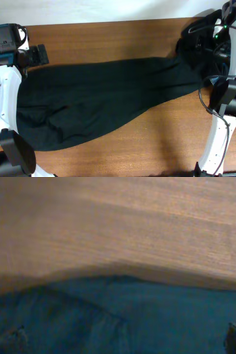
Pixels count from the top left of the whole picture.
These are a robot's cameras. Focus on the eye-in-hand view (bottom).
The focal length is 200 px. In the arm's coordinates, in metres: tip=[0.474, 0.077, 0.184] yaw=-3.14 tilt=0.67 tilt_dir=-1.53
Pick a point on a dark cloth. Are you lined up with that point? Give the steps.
Dark cloth: pixel (115, 332)
Where the gripper would land, going straight down: (130, 316)
Error right in the picture ≈ -0.019 m
Error up in the picture ≈ -0.020 m
Picture right, in the arm's axes = (cos(yaw), sin(yaw)) = (cos(-3.14), sin(-3.14)) = (-1.000, -0.002)
Picture up, in the arm's axes = (-sin(yaw), cos(yaw)) = (0.002, -1.000)
Move = error right × picture right + error up × picture up = -0.019 × (-1.000, -0.002) + (-0.020) × (0.002, -1.000) = (0.019, 0.020) m
Target = tip + move = (0.474, 0.077) + (0.019, 0.020) = (0.493, 0.097) m
Distance to move = √(0.019² + 0.020²) = 0.028 m
Lined up (within 0.02 m)? 0.028 ≥ 0.02, so no
